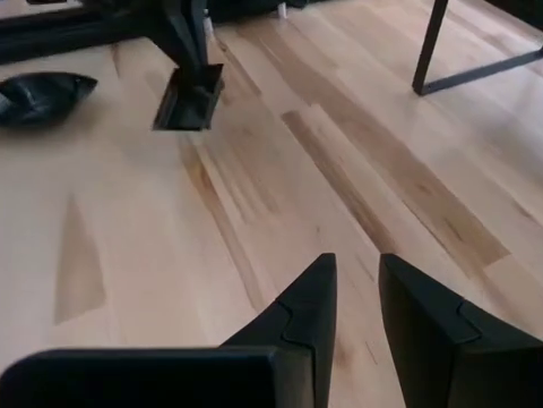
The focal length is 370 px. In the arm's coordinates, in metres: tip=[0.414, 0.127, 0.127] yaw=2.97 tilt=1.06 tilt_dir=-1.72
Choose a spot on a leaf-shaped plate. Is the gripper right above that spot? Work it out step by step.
Leaf-shaped plate: at (32, 100)
Spot straight below the gripper: (355, 387)
Error right in the picture ≈ -0.296 m
Error up in the picture ≈ 0.241 m
Picture right, in the arm's axes = (cos(yaw), sin(yaw)) = (cos(2.97), sin(2.97)) = (-0.985, 0.171)
Picture up, in the arm's axes = (-sin(yaw), cos(yaw)) = (-0.171, -0.985)
Move = error right × picture right + error up × picture up = -0.296 × (-0.985, 0.171) + 0.241 × (-0.171, -0.985) = (0.250, -0.288) m
Goal = tip + move = (0.414, 0.127) + (0.250, -0.288) = (0.664, -0.161) m
Length of the move = √(0.250² + (-0.288)²) = 0.381 m
Lined up (within 0.02 m)? 0.381 ≥ 0.02, so no
